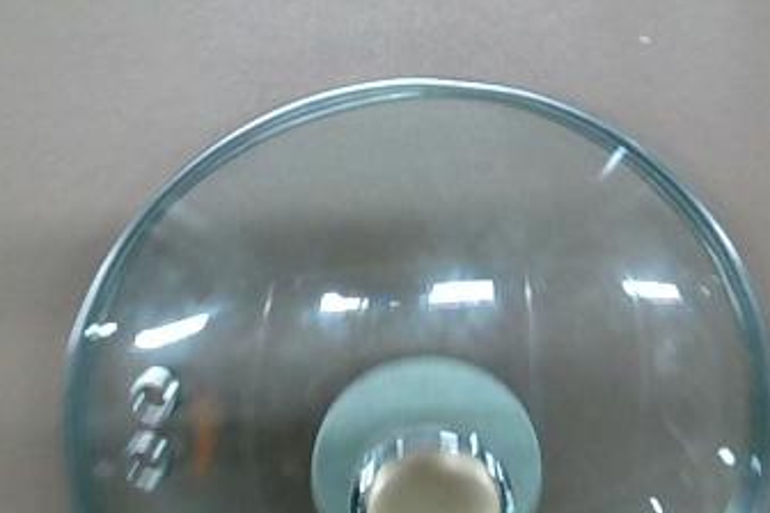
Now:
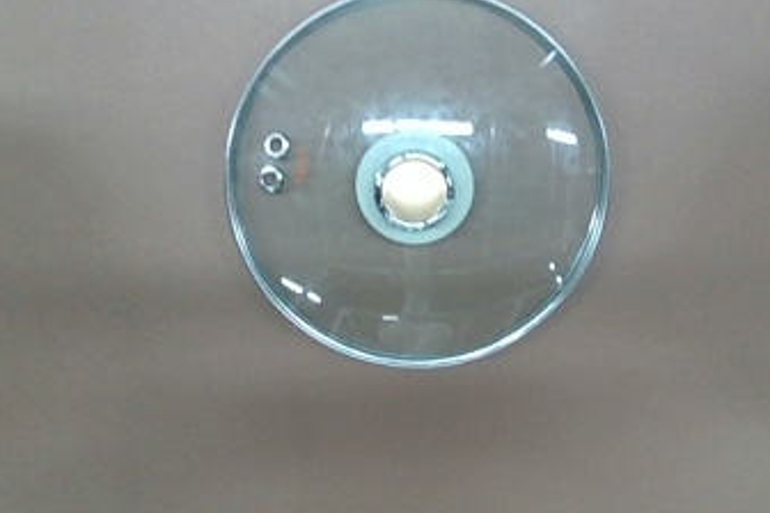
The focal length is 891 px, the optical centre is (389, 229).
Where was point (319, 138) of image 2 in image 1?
[238, 357]
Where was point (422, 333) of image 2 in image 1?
out of view
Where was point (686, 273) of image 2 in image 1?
out of view
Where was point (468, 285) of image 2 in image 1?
out of view
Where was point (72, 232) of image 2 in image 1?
out of view
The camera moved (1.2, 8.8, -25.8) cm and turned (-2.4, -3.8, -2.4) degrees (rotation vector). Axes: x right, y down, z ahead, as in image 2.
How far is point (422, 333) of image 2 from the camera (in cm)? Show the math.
Same point in image 1: out of view, so can't triangulate
Estimated depth ≈ 57.5 cm
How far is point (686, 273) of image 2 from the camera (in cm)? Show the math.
Same point in image 1: out of view, so can't triangulate
Estimated depth ≈ 56.6 cm
